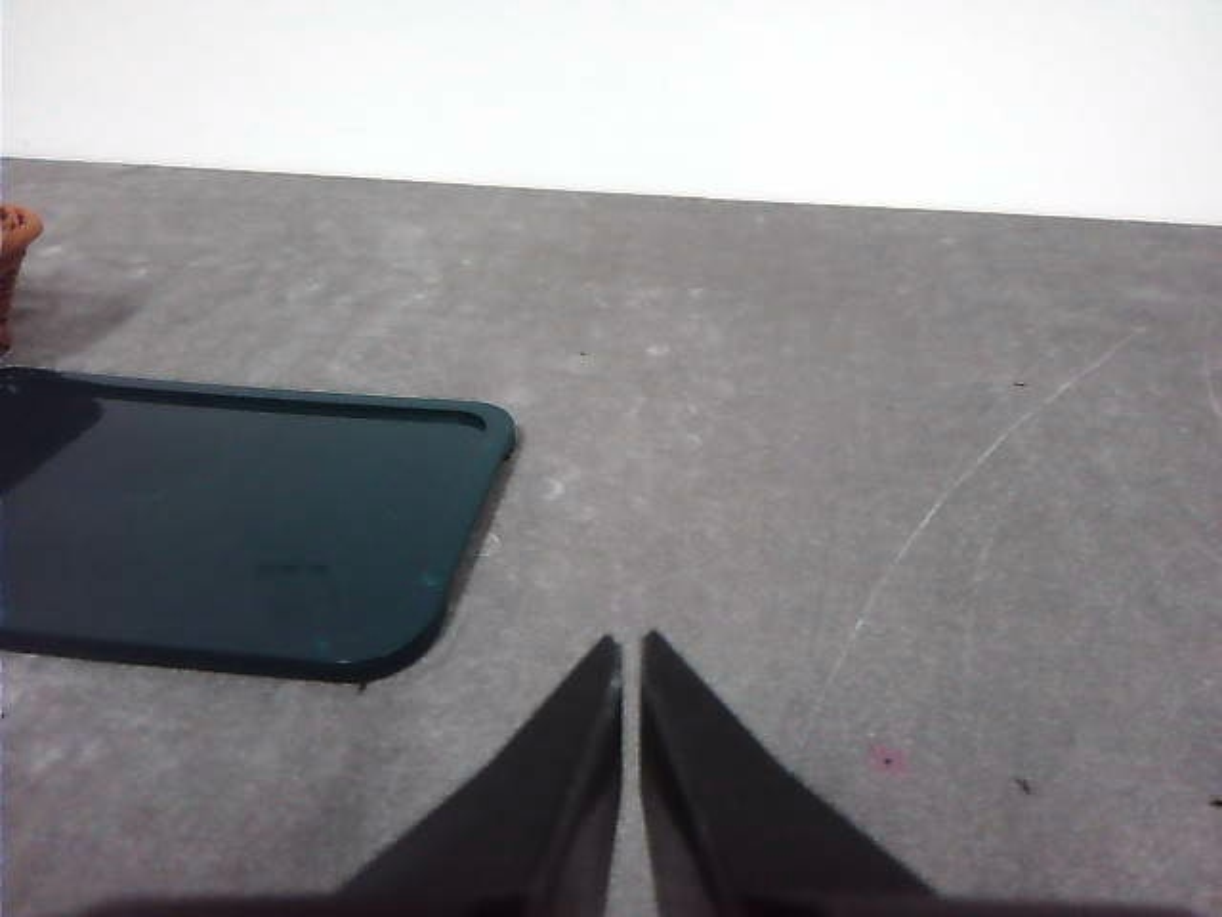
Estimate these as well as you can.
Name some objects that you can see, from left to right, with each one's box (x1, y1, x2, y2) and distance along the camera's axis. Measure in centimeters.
1. brown wicker basket: [0, 204, 42, 353]; 43.0 cm
2. dark green tray: [0, 367, 514, 680]; 32.4 cm

